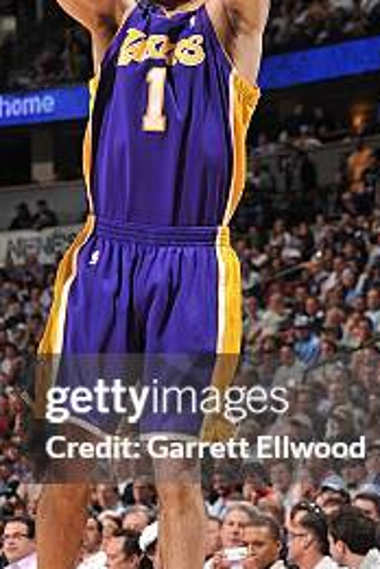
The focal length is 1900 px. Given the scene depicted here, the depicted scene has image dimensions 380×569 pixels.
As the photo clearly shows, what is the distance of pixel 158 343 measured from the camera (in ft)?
19.4

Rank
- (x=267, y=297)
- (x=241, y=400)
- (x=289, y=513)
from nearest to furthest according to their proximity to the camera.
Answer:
(x=241, y=400)
(x=289, y=513)
(x=267, y=297)

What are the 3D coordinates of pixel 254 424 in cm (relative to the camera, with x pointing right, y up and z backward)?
(42, -92, -1256)

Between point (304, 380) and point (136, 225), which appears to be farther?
point (304, 380)

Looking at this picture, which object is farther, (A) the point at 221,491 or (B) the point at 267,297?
(B) the point at 267,297

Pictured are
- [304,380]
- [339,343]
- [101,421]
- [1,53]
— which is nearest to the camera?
[101,421]

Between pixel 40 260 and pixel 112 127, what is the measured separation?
871 inches

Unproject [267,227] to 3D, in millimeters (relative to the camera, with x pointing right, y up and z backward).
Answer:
(1023, 751, -25075)

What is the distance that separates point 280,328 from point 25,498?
18.2ft

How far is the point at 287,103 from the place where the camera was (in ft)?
101

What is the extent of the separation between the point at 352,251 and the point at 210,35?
14718 millimetres

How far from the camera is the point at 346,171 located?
87.2 ft

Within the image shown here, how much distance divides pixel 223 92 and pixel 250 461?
7.24m

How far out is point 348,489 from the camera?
38.6ft

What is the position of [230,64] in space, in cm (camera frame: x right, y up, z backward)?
(13, 71, -606)

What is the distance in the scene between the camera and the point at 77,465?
590 cm

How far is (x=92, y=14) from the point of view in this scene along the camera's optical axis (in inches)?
245

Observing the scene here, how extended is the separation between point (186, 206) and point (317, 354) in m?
10.4

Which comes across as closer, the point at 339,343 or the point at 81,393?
the point at 81,393

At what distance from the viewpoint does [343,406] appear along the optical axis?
12610 millimetres

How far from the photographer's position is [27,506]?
13344 millimetres

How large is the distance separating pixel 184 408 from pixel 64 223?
82.3 ft

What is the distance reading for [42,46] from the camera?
3178 centimetres
